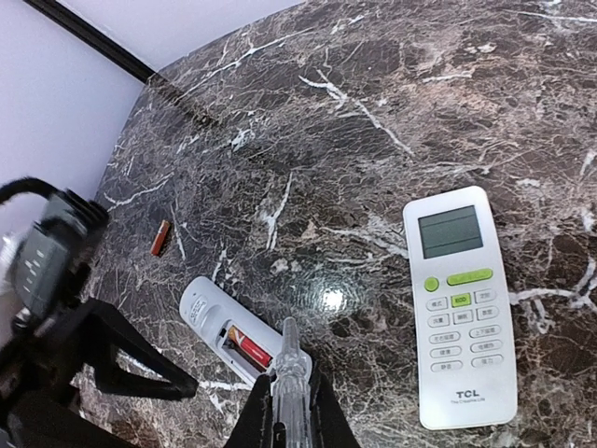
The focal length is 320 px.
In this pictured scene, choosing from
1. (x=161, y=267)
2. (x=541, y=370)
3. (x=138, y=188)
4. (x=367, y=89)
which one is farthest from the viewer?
(x=138, y=188)

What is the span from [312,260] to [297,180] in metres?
0.074

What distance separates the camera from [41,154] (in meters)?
0.495

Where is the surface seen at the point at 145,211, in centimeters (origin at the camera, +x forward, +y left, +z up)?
(40.4, 19.5, 1.8)

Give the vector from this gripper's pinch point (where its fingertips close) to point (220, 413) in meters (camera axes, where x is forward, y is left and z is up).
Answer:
(0.138, 0.058, -0.106)

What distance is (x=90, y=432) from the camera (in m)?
0.097

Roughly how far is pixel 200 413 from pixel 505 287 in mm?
257

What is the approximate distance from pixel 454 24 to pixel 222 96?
294 mm

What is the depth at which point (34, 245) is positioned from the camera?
9.5 cm

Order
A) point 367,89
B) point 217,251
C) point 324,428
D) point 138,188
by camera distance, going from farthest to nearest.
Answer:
point 138,188 → point 217,251 → point 367,89 → point 324,428

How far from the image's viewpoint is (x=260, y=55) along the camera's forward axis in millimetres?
383

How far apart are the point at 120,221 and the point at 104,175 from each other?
190 millimetres

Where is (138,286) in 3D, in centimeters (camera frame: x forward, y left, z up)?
(35.6, 18.5, -7.5)

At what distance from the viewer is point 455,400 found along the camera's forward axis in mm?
136

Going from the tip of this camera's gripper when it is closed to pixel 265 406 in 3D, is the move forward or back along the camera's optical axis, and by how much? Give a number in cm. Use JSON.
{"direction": "back", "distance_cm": 2.1}

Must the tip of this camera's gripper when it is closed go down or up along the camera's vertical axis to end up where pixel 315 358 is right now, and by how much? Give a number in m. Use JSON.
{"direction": "down", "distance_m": 0.040}

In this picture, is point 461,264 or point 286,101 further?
point 286,101

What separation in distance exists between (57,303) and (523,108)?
302 millimetres

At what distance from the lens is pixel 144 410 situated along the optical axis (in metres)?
0.283

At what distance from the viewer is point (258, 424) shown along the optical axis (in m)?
0.065

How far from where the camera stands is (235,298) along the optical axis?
26.4cm

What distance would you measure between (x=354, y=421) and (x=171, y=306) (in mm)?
215

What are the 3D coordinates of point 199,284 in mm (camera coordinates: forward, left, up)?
(275, 81, -53)

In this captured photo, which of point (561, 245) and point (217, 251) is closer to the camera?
point (561, 245)

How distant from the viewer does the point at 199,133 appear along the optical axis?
0.394 meters

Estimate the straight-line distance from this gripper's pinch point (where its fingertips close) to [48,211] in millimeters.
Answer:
108

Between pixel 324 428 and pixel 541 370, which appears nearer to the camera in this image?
pixel 324 428
